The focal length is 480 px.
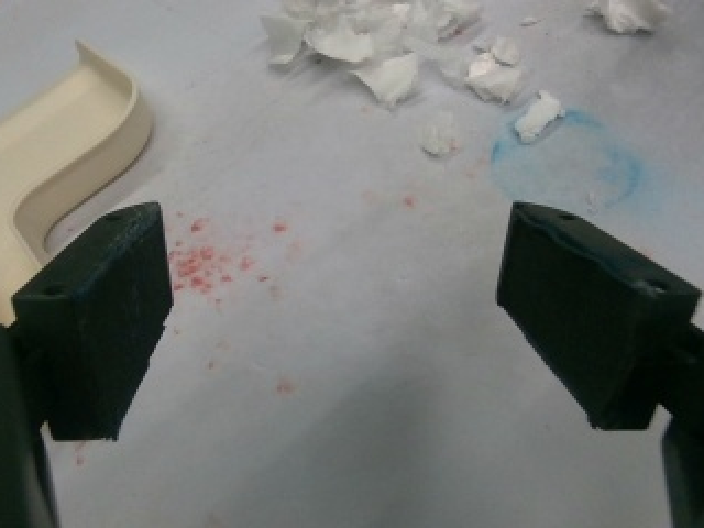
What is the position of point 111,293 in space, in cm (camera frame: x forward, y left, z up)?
(7.7, 4.1, -0.5)

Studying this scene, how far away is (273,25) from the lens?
0.22 metres

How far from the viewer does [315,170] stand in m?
0.18

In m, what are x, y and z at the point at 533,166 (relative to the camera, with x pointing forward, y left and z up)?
(0.168, -0.061, 0.033)

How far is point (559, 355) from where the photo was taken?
0.09 metres

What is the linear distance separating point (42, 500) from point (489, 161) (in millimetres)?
160

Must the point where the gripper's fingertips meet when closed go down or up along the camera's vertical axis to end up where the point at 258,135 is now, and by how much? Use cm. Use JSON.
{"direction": "up", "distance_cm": 5.0}

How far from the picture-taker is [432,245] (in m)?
0.16

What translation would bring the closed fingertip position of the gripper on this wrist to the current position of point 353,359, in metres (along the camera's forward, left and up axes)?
(0.030, -0.005, -0.032)

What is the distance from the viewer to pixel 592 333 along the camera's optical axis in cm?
8.0

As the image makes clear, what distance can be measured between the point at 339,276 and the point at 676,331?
9.6cm

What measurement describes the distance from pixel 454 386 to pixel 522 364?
19 mm

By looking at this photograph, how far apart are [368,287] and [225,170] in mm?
82

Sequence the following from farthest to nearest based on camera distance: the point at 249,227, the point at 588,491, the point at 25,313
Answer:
the point at 249,227 > the point at 588,491 > the point at 25,313

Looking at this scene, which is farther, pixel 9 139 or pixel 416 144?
pixel 9 139

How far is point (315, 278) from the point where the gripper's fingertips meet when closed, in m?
0.05

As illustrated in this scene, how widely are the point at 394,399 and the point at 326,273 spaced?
0.151ft

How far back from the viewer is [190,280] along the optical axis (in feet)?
0.53

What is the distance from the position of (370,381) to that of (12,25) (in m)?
0.35

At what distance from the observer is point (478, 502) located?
0.373 feet

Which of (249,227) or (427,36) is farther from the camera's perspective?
(427,36)

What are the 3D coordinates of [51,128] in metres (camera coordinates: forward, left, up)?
(0.220, 0.147, 0.066)

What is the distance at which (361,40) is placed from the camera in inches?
8.05

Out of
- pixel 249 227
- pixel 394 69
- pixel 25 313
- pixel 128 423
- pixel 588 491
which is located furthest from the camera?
pixel 394 69

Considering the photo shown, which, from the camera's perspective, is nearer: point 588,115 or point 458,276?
point 458,276

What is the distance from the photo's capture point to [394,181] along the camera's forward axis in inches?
6.81

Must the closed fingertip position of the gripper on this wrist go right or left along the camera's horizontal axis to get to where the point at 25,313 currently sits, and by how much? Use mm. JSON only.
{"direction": "left", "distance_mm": 44}
